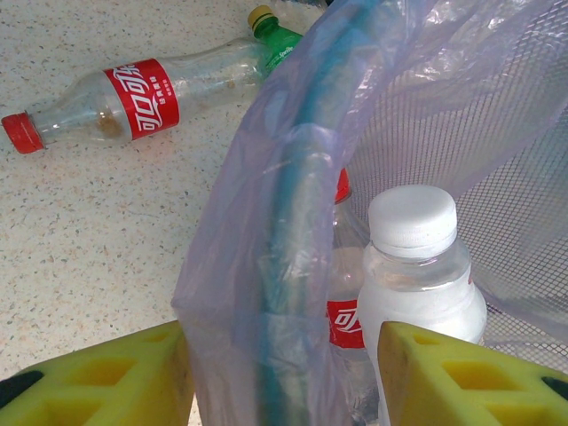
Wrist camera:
[request] How much distance lies between the spot at [147, 343] and the spot at [107, 311], point to point, in inches?
[reply] 9.6 inches
[request] How much distance lies between the spot at [546, 331] and the white-capped bottle at pixel [413, 266], point to point, in inches?
[reply] 5.6 inches
[request] How much distance lies between the spot at [125, 286] and the spot at [266, 248], point to point, in inches?
[reply] 10.7 inches
[request] How much distance lies between the spot at [24, 43] and the spot at [406, 240], point to point, in inches?
[reply] 15.0 inches
[request] Where along the depth axis is the white-capped bottle at pixel [413, 266], counting from the camera, in inches?
[reply] 6.5 inches
